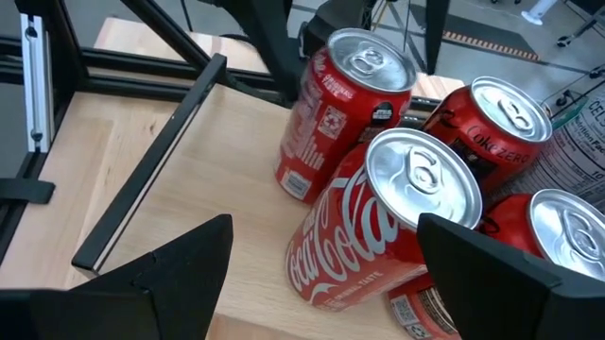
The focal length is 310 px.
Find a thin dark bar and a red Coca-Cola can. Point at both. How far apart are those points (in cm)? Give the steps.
Thin dark bar: pixel (97, 241), depth ≈ 16.2 cm
Red Coca-Cola can: pixel (352, 104), depth ≈ 16.2 cm
Difference across the image ≈ 15.4 cm
Depth difference = 16.2 - 16.2 = 0.0 cm
Total distance = sqrt(difference across the image^2 + depth difference^2) = sqrt(15.4^2 + 0.0^2) = 15.4 cm
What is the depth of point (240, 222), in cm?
22.5
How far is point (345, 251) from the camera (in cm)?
13.9
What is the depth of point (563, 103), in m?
2.622
